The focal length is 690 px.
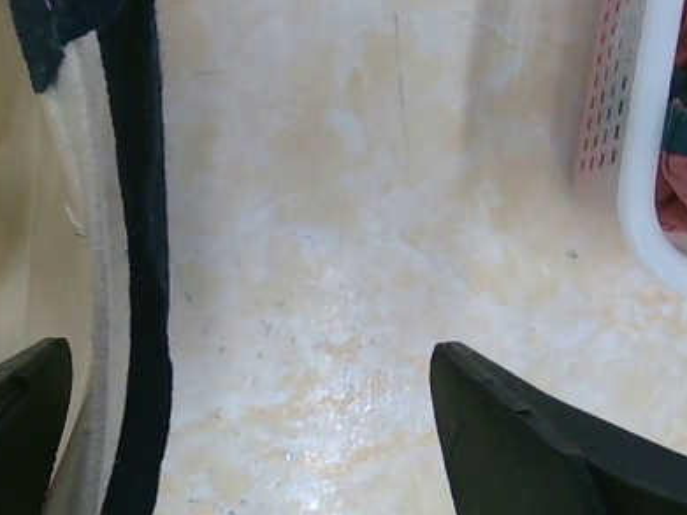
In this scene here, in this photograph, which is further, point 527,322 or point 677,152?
point 527,322

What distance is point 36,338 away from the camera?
311mm

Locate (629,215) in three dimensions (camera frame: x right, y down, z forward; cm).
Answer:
(10.4, -1.5, 26.4)

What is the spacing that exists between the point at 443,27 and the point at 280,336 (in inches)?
6.88

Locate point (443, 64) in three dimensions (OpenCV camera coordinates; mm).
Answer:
(50, -97, 352)

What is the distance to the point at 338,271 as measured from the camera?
346 mm

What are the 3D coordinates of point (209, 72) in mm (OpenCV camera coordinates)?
(-64, -89, 326)

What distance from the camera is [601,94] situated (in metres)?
0.336

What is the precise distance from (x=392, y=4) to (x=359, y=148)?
2.88 inches

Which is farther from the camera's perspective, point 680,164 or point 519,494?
point 680,164

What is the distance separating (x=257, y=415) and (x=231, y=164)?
0.125m

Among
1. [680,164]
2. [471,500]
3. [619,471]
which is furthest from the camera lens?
[680,164]

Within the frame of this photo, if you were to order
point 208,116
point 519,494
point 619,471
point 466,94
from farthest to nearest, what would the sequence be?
point 466,94 → point 208,116 → point 519,494 → point 619,471

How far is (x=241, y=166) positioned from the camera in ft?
1.088

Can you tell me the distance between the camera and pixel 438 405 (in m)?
0.148

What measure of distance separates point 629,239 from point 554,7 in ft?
0.512

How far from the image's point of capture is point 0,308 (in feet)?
1.006

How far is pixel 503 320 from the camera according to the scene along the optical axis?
14.51 inches

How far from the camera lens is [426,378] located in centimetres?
36.0

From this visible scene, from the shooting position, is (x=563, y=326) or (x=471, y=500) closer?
(x=471, y=500)

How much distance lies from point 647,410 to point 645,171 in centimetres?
18.1

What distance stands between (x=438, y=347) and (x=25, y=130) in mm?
239

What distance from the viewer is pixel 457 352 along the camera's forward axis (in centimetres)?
13.9
